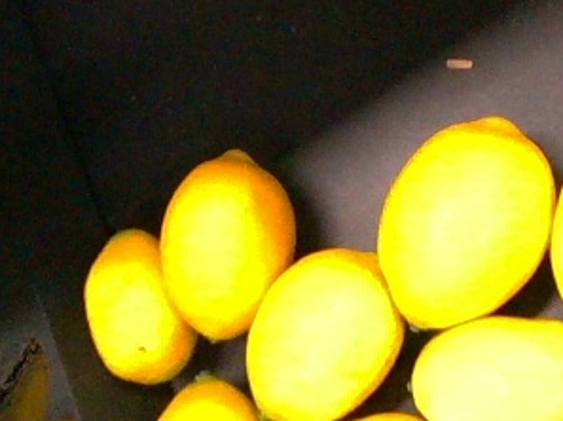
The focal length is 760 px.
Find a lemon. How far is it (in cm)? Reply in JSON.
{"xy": [465, 228], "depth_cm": 27.2}
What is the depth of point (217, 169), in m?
0.357
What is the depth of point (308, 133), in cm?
38.4
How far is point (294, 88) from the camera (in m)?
0.396
